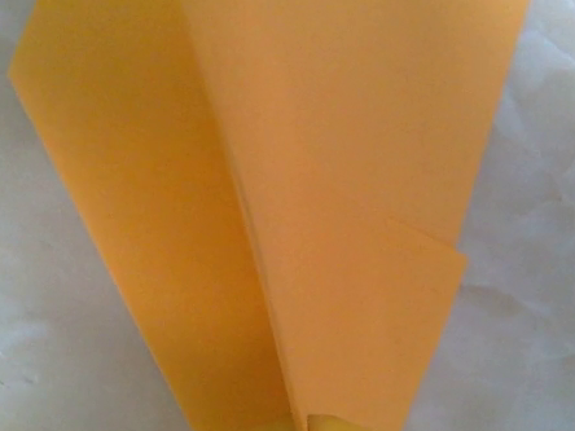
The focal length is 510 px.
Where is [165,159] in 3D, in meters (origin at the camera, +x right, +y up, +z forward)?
(-0.023, 0.011, 0.100)

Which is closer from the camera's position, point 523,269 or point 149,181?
point 149,181

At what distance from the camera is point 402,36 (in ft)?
0.381

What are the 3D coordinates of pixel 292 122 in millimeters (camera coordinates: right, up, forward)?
(1, 19, 109)

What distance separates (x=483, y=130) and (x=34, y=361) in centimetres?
10.9

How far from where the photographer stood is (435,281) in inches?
4.58

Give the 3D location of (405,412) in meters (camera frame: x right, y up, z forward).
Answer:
(0.027, -0.045, 0.112)

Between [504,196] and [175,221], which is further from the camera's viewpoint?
[504,196]

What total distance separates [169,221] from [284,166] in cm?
2.6

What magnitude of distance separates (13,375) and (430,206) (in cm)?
9.1

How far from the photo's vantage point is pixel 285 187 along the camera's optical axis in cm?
10.7

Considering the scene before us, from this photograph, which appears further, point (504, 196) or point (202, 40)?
point (504, 196)

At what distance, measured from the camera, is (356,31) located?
11.3cm

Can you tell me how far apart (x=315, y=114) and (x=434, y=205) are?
35 mm

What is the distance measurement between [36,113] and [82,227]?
2.2 cm

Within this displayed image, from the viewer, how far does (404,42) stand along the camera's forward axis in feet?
0.382

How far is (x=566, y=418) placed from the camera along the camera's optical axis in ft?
0.414

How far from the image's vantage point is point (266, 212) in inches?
4.17

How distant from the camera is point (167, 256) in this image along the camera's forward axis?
0.099 metres

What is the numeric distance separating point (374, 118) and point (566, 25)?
2.46 inches

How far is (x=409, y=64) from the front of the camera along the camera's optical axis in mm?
117
